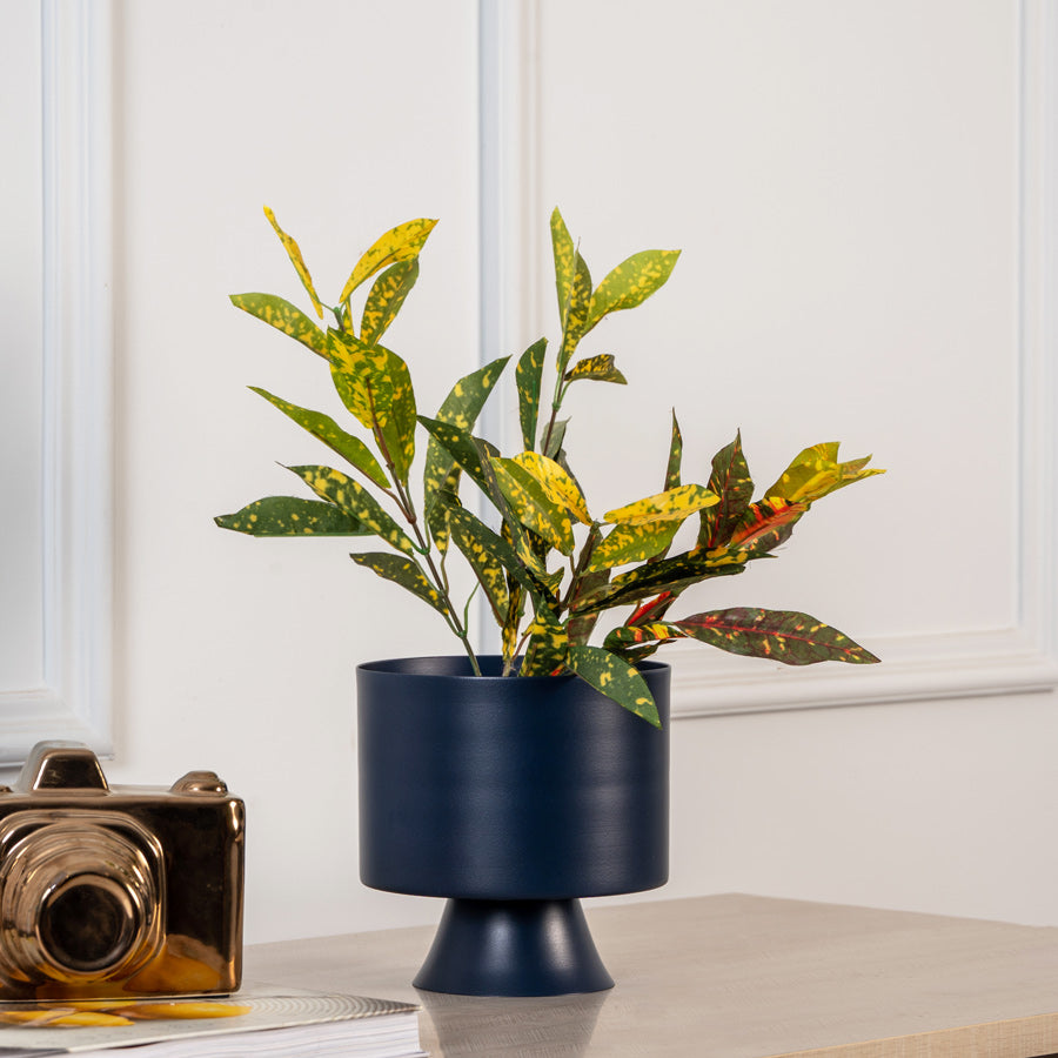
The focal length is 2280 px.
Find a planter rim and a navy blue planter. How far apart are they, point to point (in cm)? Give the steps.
Planter rim: pixel (464, 663), depth ≈ 128.6 cm
Navy blue planter: pixel (509, 815), depth ≈ 114.8 cm
Difference in the image plane ≈ 7.3 cm
Depth difference = 128.6 - 114.8 = 13.8 cm
Total distance = √(difference in the image plane² + depth difference²) = √(7.3² + 13.8²) = 15.6 cm
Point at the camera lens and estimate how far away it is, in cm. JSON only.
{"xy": [87, 924], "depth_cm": 101.8}
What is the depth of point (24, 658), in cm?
134.3
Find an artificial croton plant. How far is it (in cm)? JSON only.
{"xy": [536, 490], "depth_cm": 111.0}
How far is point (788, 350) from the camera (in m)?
1.65
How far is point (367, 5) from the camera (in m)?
1.47
